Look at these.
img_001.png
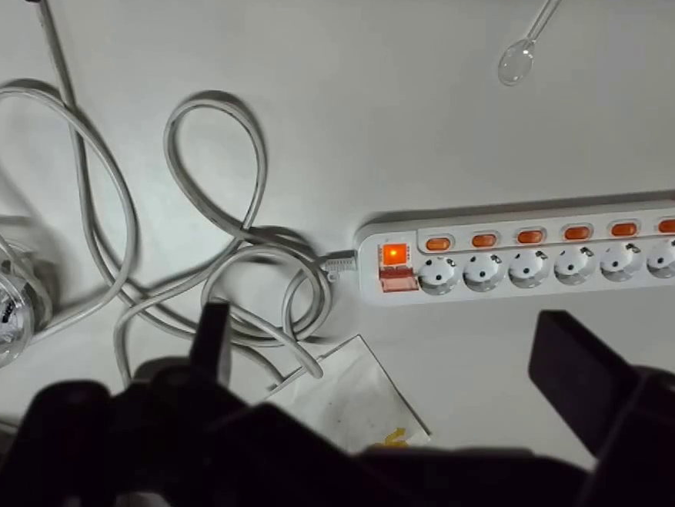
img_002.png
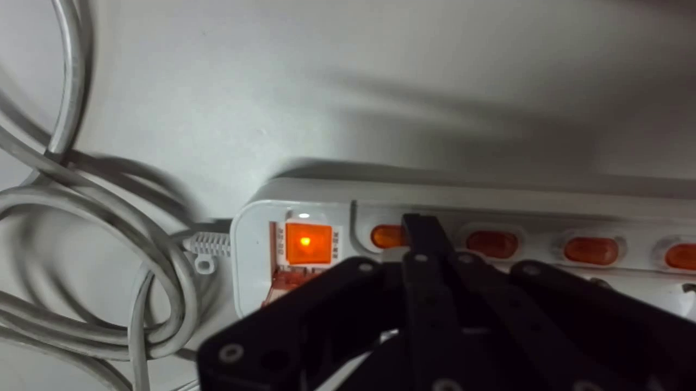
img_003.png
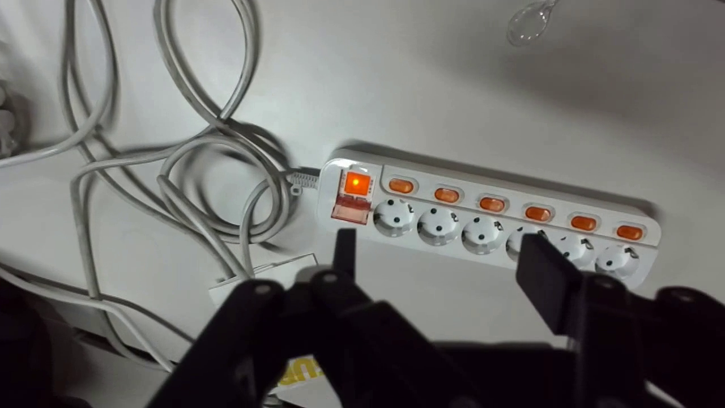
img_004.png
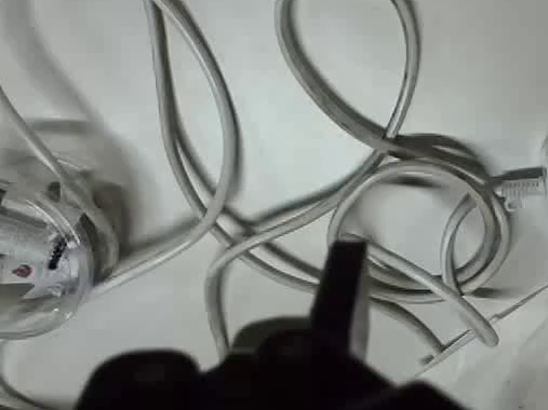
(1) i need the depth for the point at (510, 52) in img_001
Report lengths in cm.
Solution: 52
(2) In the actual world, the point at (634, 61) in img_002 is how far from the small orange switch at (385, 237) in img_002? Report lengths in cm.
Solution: 14
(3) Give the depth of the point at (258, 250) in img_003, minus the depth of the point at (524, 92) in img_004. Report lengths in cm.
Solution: -7
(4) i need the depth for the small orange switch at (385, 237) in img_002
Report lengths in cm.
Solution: 18
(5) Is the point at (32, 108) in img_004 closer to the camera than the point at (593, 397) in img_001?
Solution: Nope.
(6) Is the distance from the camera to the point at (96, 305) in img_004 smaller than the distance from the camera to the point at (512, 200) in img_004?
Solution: Nope.
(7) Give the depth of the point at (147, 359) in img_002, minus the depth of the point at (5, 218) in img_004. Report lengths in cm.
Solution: -33
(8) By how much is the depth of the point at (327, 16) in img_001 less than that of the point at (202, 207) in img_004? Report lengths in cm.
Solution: 10
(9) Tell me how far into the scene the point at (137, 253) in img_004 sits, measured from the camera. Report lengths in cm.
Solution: 63
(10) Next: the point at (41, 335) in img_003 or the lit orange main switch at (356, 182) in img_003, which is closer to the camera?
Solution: lit orange main switch at (356, 182) in img_003
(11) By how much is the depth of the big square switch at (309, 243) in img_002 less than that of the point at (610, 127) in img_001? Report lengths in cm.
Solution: 37
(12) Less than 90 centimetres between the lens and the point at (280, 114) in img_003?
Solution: Yep.
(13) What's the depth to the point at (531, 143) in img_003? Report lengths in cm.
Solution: 39
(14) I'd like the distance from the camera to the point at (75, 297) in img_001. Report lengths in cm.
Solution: 56
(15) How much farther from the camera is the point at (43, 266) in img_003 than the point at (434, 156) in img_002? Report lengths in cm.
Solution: 28
